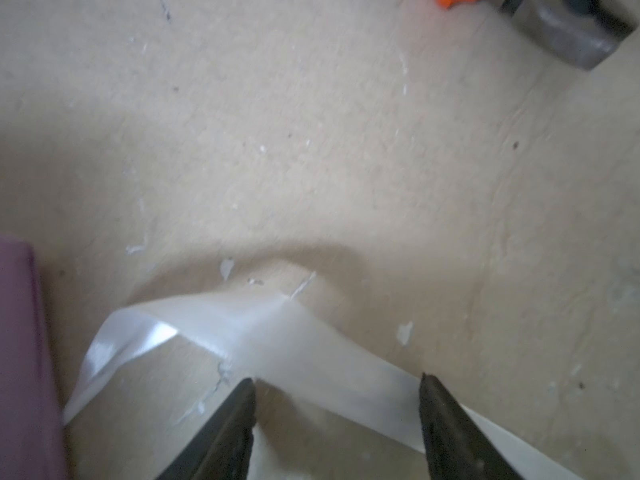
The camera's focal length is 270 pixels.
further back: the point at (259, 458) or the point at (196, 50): the point at (196, 50)
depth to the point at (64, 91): 0.119 meters
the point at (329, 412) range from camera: 0.097 meters
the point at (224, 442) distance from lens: 0.070 meters
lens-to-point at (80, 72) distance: 0.120 meters
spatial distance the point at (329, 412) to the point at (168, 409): 0.058 meters
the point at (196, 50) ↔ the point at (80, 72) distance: 0.049 meters
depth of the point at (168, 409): 0.101 meters
